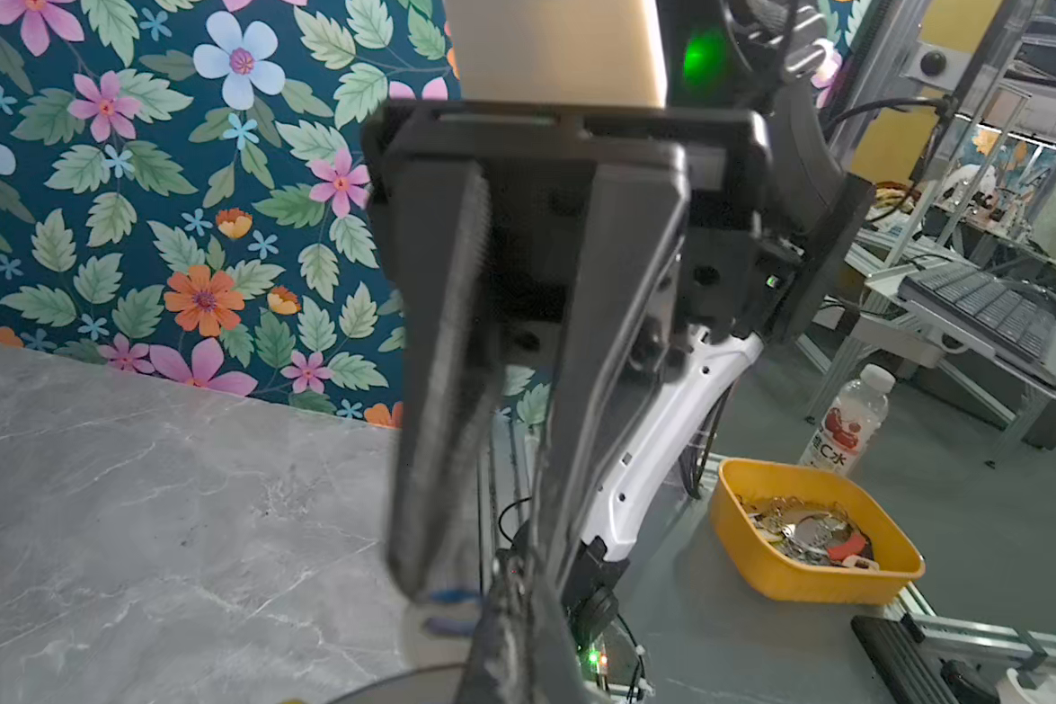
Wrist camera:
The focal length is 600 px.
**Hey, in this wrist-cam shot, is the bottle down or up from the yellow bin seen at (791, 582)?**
up

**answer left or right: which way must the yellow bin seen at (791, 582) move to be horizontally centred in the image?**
left

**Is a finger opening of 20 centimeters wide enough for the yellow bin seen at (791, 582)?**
no

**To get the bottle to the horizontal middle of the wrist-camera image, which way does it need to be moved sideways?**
left

